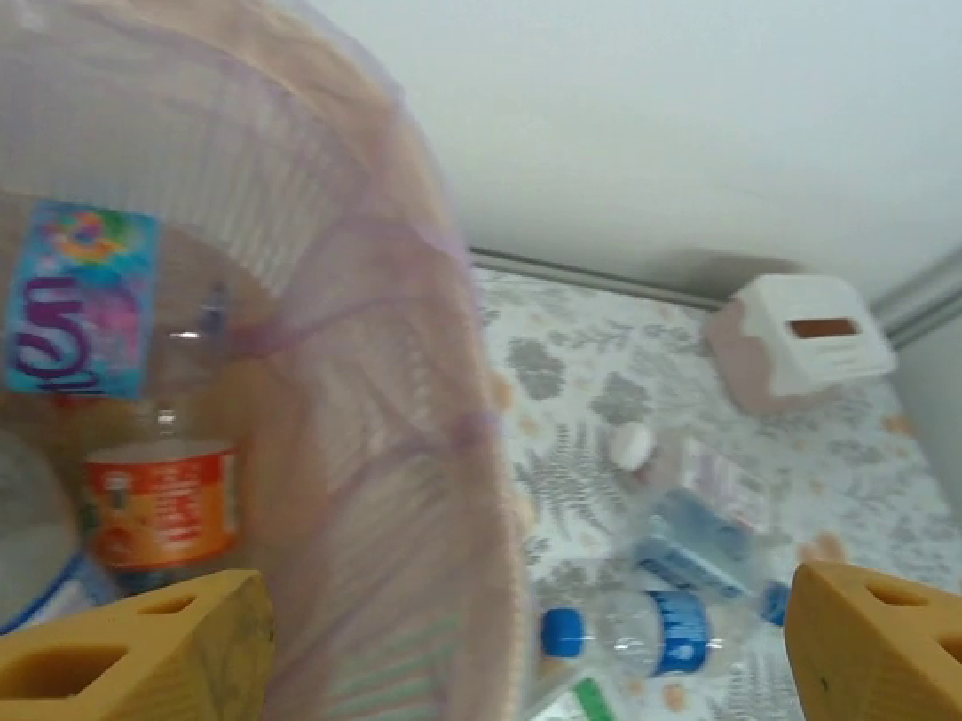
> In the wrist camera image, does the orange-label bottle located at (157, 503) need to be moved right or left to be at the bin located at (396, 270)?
right
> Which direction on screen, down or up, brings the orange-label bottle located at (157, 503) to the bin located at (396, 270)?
up
